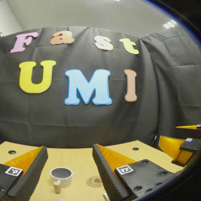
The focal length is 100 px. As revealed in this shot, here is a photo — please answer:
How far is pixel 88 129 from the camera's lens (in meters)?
0.709

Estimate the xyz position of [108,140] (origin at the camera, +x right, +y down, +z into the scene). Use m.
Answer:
(0.090, 0.379, 0.766)

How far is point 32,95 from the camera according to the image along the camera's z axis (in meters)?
0.569

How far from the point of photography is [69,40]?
66.8 cm

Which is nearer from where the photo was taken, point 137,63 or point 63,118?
point 63,118

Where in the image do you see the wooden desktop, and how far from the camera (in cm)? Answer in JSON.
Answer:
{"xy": [69, 160], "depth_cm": 45.8}

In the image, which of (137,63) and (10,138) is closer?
(10,138)

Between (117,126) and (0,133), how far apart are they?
1028 millimetres

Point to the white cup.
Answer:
(61, 177)

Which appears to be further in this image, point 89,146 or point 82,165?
point 89,146

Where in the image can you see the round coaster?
[94, 181]

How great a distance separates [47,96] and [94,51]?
0.575 m

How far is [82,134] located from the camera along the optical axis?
0.691 m

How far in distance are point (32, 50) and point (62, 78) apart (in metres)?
0.404

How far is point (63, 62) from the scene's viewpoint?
0.650 m

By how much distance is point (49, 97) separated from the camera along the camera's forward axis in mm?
615

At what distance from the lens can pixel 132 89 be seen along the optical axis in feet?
2.685

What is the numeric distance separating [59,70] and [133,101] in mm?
660

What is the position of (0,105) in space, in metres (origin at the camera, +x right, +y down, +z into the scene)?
(-0.769, 0.045, 0.458)

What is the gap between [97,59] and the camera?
74.4 centimetres
